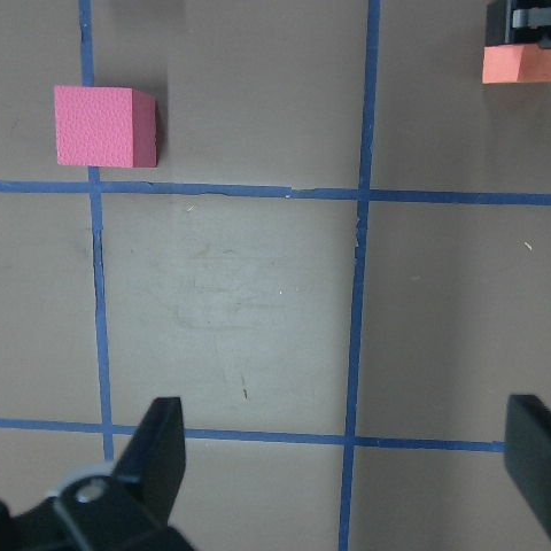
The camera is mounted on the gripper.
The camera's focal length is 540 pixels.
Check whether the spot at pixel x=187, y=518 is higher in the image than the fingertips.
no
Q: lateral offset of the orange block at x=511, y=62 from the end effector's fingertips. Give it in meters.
0.134 to the right
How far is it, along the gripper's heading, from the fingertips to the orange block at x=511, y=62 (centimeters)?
27.4
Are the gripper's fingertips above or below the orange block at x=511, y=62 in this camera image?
below
